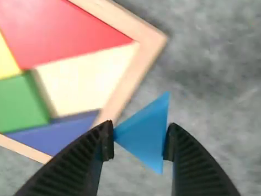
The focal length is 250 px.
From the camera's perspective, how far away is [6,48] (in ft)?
0.46

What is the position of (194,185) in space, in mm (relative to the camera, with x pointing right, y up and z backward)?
(22, -30, -87)

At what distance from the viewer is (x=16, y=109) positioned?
0.16m

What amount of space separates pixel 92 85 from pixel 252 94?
0.10 meters

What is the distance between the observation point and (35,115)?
0.16m

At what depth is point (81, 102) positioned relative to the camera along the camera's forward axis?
0.16 meters

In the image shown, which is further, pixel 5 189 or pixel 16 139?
pixel 5 189

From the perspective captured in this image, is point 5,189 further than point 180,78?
Yes

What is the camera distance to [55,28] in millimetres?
132

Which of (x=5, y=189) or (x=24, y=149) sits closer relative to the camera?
(x=24, y=149)

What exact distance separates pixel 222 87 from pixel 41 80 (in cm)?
11.2

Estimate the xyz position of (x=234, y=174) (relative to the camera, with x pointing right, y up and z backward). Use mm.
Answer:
(78, -58, -188)

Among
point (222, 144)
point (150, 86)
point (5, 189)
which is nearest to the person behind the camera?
point (150, 86)

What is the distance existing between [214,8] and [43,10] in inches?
3.54

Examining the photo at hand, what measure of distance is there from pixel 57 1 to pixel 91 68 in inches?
1.60

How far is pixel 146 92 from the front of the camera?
0.16 metres

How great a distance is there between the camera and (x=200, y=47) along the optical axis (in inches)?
5.61

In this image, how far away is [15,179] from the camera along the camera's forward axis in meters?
0.20

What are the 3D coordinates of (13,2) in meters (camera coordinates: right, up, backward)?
(-0.059, 0.049, -0.127)

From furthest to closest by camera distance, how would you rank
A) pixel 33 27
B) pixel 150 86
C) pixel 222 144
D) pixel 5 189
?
pixel 5 189 → pixel 222 144 → pixel 150 86 → pixel 33 27

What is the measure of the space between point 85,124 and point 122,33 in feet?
0.21

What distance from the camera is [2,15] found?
0.13 meters

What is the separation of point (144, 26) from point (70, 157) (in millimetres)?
74
